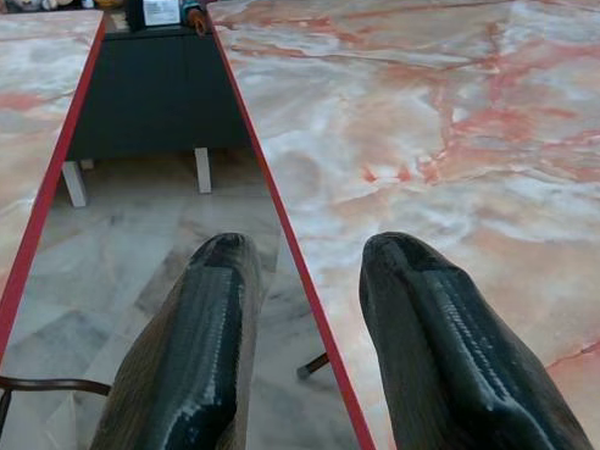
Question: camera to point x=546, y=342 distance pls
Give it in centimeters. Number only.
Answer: 22.1

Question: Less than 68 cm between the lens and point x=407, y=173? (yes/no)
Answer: yes

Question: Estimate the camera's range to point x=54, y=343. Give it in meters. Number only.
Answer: 1.066

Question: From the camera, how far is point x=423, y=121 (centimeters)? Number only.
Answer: 40.1

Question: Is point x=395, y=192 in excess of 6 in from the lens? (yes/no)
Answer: yes

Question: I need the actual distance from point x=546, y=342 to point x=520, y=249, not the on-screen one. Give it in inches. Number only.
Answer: 2.5

